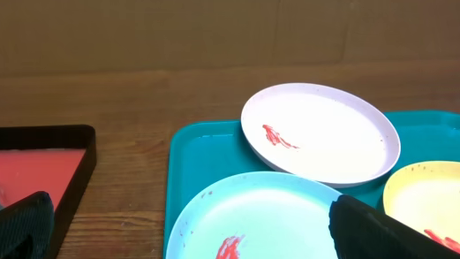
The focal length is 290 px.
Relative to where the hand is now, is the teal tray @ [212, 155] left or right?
Right.
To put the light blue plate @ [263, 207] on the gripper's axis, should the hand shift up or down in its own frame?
Down.
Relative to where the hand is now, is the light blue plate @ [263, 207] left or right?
Right.
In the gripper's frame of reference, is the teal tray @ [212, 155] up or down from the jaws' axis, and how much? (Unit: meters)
0.145m down.
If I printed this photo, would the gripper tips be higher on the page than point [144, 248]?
Yes.
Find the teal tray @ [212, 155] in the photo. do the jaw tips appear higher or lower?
Lower.
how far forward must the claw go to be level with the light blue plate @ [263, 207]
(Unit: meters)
Around 0.143m.
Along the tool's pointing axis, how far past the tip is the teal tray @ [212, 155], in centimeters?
Around 23.0cm.
